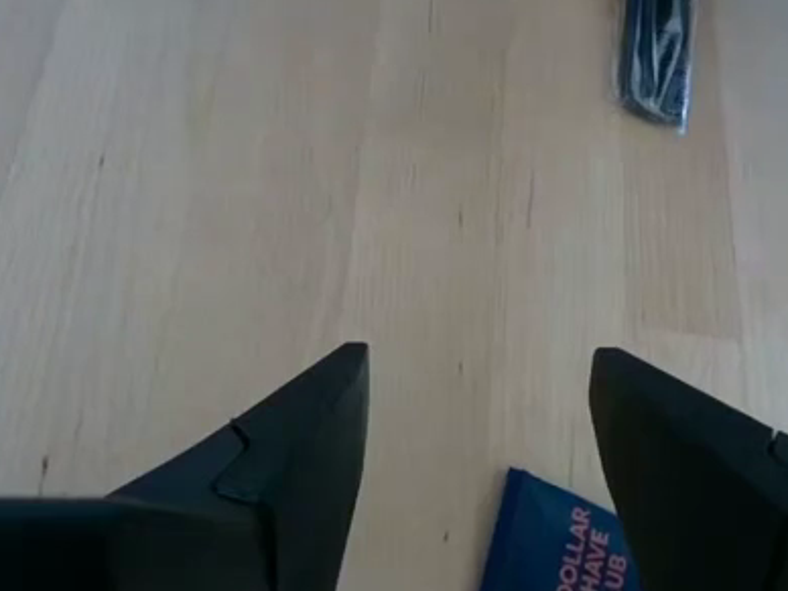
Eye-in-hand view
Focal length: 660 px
### To get the navy tube @ <565, 567> straight ahead of the gripper, up or down in its camera view?
In my own camera frame, to point at the navy tube @ <565, 567> I have to go down.

### The navy tube @ <565, 567> — how far ahead of the fingertips along the approach axis?
Ignoring sideways offset, the navy tube @ <565, 567> is ahead of the fingertips along the tool axis by 4.0 cm.

### Is the gripper currently to the right of the navy tube @ <565, 567>, so that it must move left?
no

